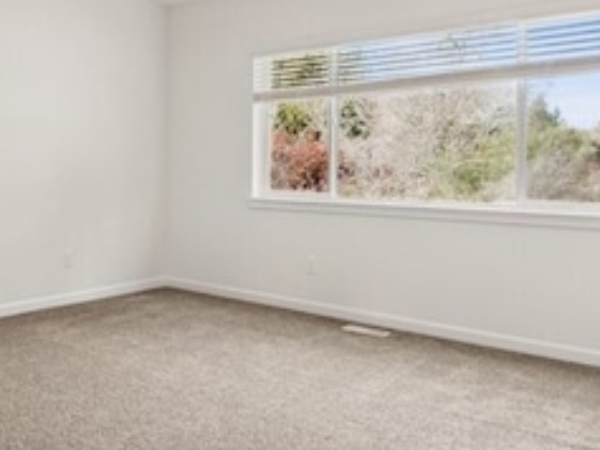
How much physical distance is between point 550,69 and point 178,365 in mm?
2643

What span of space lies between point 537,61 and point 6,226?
342 cm

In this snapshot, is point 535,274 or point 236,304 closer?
point 535,274

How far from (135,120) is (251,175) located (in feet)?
3.39

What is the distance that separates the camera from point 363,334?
4.96 metres

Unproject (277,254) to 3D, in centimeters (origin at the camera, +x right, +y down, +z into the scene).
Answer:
(-21, 20, 569)

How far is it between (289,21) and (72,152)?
1.84 m

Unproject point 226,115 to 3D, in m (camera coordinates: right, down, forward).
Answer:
(-0.59, -0.86, 5.88)

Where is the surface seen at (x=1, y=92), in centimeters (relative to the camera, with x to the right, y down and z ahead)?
(-200, -89, 475)

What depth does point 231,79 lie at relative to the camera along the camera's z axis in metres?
5.83

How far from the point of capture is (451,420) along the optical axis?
353cm

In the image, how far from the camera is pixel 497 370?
4.36 meters

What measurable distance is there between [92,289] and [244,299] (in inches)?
45.4

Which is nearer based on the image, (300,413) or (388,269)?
(300,413)

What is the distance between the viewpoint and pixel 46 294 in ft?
17.2

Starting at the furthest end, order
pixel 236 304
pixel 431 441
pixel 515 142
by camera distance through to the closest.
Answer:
pixel 236 304
pixel 515 142
pixel 431 441

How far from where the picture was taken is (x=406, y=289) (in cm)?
515

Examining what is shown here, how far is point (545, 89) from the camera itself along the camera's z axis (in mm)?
4668

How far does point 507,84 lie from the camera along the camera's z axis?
15.7 ft

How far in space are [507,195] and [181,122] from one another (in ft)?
8.42

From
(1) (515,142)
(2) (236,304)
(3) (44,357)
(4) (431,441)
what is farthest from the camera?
(2) (236,304)

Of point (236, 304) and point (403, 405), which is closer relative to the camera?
point (403, 405)

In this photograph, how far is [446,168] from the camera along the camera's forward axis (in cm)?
508
